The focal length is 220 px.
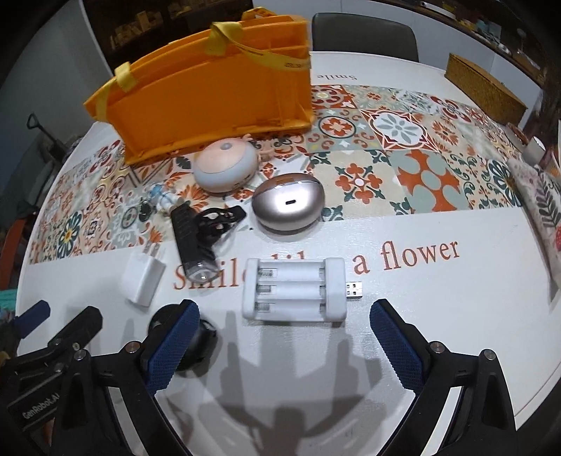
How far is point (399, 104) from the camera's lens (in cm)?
27.8

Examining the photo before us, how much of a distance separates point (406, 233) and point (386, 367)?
119mm

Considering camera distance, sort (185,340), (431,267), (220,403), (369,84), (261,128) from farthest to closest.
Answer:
(369,84), (261,128), (431,267), (220,403), (185,340)

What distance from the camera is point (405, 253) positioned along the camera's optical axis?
17.0cm

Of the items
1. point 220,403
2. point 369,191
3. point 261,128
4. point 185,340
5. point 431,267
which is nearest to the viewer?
point 185,340

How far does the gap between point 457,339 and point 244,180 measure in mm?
255

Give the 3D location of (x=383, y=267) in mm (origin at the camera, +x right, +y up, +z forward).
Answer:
(84, -21, 168)

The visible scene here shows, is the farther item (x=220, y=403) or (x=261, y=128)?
(x=261, y=128)

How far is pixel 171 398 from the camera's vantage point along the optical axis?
0.440ft

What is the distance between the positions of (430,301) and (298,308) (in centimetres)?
11.4

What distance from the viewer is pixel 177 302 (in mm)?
173

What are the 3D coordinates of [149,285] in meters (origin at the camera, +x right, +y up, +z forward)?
(-0.125, -0.040, 0.170)

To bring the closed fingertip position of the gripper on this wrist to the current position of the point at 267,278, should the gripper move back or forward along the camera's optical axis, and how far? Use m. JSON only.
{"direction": "forward", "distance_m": 0.038}

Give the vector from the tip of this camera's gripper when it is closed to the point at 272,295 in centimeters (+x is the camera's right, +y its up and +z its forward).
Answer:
(-1.0, -0.5, 3.2)

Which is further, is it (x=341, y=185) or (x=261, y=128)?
(x=261, y=128)

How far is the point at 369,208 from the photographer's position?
0.192 metres

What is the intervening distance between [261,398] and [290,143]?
0.262m

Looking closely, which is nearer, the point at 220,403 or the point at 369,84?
the point at 220,403

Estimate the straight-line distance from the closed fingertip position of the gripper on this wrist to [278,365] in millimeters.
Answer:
59

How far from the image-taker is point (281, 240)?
0.618ft

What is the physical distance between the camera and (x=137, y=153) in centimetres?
25.0

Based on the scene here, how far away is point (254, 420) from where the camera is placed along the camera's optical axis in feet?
0.409

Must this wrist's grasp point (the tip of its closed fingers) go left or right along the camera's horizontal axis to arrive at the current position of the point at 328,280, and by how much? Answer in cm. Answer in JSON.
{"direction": "right", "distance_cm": 3.1}

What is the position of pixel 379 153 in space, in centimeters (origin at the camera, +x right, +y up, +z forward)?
(11.4, 10.4, 22.4)

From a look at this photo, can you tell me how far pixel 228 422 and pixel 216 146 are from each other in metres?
0.260

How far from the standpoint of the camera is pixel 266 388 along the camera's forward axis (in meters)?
0.137

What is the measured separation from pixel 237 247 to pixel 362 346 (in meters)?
0.134
